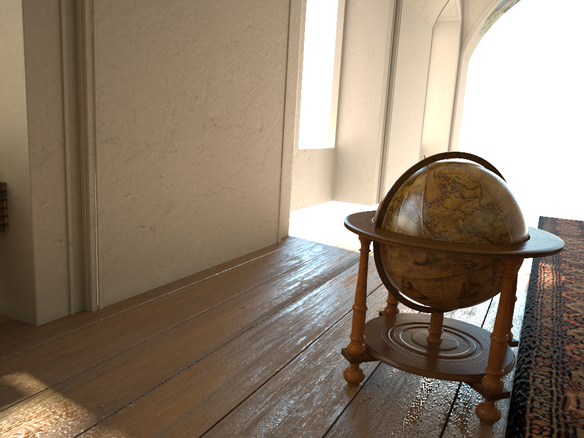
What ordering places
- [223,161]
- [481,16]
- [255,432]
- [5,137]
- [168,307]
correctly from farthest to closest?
[481,16]
[223,161]
[168,307]
[5,137]
[255,432]

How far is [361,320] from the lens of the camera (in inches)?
119

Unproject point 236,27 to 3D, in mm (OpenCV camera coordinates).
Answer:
(-572, -2098, 5252)

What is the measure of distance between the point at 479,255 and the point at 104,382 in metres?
2.22

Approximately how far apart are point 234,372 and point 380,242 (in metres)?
1.22

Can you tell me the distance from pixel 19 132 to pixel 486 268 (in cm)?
313

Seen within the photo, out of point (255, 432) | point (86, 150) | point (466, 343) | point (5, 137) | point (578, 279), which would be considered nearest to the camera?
point (255, 432)

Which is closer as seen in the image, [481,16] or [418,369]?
[418,369]

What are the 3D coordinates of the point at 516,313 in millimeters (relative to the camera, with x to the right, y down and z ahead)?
(2013, 761, 4535)

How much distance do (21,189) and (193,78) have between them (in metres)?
1.92

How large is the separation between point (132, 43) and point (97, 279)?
6.23ft

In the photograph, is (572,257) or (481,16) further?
(481,16)

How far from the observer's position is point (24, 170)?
3.50 meters

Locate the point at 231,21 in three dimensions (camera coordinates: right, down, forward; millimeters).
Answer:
(-619, -2116, 5150)

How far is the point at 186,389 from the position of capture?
2943mm

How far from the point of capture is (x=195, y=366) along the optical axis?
10.6ft

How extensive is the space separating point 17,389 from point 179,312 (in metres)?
1.43

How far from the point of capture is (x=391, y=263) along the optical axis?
293 cm

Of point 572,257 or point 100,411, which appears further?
point 572,257

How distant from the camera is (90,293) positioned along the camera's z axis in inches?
158

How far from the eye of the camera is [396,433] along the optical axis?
263 centimetres

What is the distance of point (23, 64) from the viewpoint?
3.34 meters

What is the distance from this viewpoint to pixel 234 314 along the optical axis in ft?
13.6
